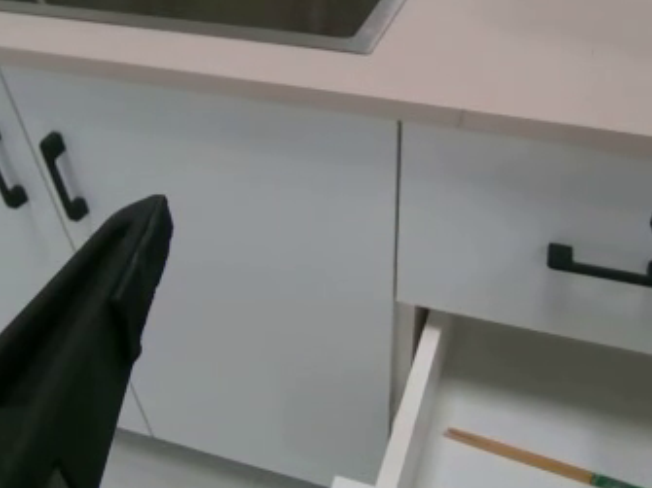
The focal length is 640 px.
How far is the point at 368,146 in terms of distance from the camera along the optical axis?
537mm

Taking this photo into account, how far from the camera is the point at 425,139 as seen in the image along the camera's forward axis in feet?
1.689

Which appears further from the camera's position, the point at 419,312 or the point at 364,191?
the point at 419,312

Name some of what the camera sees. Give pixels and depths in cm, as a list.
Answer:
- drawer (403, 418): 59.5 cm
- black handle (610, 267): 53.5 cm
- chopsticks (549, 467): 68.9 cm

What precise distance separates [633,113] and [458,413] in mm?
413

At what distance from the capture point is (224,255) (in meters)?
0.681

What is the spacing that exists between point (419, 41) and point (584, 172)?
0.186 meters

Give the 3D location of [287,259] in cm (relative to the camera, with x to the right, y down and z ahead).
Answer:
(-4.0, 1.7, 65.5)

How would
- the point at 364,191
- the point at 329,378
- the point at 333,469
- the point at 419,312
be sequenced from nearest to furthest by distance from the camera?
the point at 364,191
the point at 419,312
the point at 329,378
the point at 333,469

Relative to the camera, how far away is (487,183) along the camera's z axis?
522 millimetres

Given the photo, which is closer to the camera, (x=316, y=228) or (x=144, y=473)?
(x=316, y=228)

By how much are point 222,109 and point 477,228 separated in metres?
0.243

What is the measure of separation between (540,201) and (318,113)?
196 millimetres

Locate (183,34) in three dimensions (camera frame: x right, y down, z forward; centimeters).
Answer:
(-12.7, -18.8, 59.0)

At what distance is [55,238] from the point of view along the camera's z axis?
756mm

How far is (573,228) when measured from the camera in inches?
20.61

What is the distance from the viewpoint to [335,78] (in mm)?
515

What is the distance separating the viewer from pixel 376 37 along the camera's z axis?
0.566 metres
